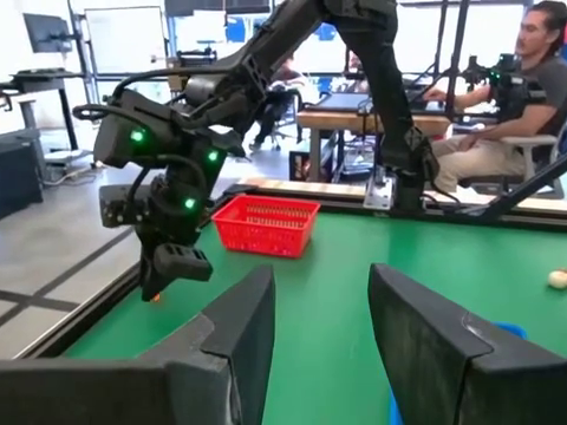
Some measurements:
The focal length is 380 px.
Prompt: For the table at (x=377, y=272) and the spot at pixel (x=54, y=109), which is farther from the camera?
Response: The spot at pixel (x=54, y=109) lies farther out.

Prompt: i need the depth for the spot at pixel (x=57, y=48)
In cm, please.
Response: Looks like 343.9 cm.

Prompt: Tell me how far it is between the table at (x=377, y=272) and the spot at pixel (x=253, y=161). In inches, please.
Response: Just about 142.8 in.

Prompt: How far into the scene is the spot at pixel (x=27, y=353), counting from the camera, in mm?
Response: Somewhere near 370 mm.

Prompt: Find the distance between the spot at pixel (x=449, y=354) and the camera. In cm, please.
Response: Estimated at 6.2 cm.

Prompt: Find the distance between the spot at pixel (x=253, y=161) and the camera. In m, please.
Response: 3.678 m or so.

